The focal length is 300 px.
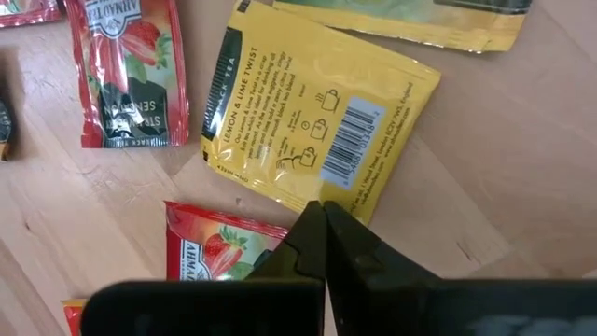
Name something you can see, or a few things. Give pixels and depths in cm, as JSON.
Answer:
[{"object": "yellow sachet", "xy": [317, 126], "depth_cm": 10.7}]

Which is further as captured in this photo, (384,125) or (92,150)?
(92,150)

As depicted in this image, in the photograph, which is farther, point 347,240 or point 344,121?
point 344,121

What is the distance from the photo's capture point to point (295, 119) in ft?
0.359

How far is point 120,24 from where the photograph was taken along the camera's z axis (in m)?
0.129

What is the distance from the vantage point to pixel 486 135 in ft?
0.308

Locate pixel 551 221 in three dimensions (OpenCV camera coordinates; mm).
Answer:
(77, 17, 91)

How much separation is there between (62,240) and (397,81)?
0.200 meters

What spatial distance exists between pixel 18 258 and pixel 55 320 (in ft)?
0.154

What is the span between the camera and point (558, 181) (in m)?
0.089

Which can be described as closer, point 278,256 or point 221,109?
point 278,256

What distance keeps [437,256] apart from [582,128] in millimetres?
56

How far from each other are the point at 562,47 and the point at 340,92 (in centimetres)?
6.3

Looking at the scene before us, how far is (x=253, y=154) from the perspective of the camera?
118mm

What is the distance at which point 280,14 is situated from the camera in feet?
0.348

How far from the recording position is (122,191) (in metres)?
0.153

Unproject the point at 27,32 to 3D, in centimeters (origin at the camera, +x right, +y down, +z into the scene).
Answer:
(-14.1, -7.0, 15.8)

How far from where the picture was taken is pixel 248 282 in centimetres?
3.6
